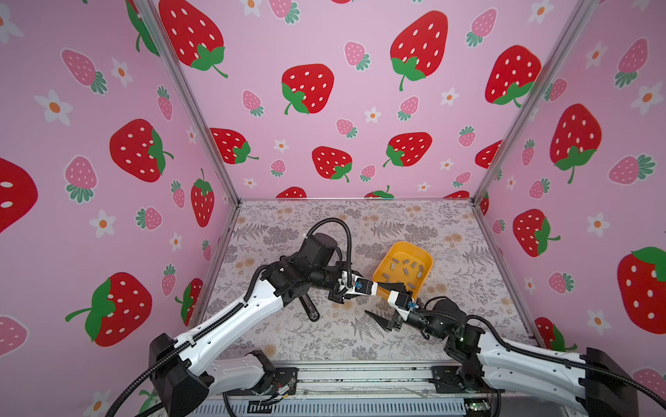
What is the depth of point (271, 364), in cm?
68.8
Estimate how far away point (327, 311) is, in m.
0.90
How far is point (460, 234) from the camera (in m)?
1.11
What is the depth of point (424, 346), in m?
0.82
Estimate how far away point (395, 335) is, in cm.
84.3
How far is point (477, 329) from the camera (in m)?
0.60
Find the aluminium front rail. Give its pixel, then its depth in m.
(407, 387), 0.747 m
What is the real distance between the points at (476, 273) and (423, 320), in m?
0.48
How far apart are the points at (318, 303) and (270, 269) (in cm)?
44.1
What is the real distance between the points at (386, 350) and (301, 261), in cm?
47.3
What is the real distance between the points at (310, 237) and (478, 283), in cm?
73.8
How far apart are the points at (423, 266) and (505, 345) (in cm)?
47.0
